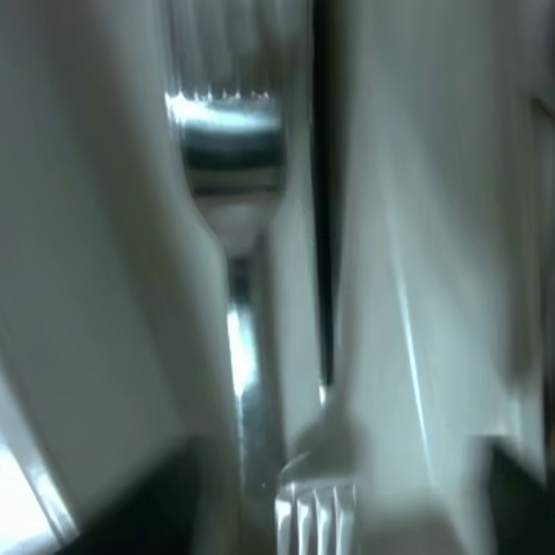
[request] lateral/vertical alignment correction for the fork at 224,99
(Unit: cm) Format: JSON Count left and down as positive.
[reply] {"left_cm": 2.6, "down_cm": -6.0}
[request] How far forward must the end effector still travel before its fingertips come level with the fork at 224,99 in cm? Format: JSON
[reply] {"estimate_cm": 4.9}
